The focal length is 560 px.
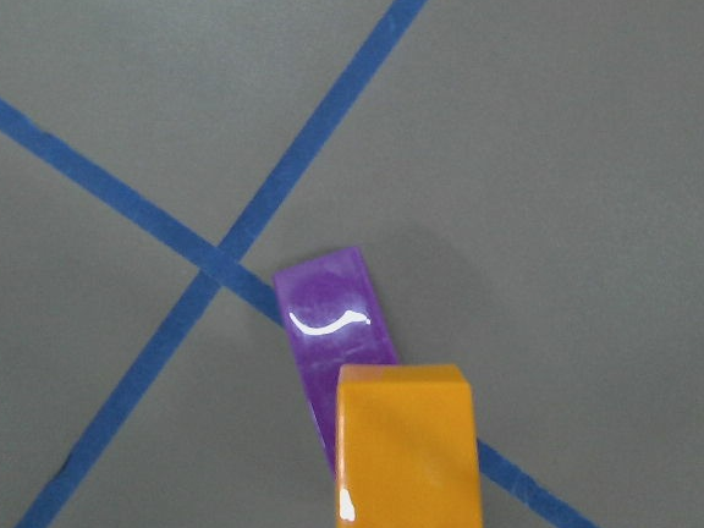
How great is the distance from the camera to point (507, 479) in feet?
0.68

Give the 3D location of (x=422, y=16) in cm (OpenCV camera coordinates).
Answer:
(2.6, -9.1, 20.7)

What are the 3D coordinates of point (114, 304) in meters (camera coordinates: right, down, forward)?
(-0.087, 0.015, 0.208)

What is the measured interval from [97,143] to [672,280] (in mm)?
217

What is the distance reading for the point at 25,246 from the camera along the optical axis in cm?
20.7

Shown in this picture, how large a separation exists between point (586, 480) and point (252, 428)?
0.409ft

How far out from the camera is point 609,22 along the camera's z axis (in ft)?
0.68

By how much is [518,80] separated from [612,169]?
4.8 centimetres

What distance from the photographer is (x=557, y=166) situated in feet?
0.68

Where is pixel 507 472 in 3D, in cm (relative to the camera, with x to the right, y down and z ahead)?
(5.7, 7.7, 20.8)

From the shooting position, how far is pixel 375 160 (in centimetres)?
20.7

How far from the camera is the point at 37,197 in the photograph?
207 mm

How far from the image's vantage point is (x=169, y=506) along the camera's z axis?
208 millimetres

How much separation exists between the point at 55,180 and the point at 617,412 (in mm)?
223

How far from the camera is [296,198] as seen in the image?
0.21 m

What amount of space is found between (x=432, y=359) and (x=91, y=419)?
0.418 ft

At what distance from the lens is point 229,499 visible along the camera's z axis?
20.8cm

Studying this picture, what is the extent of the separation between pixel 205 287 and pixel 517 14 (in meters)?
0.15
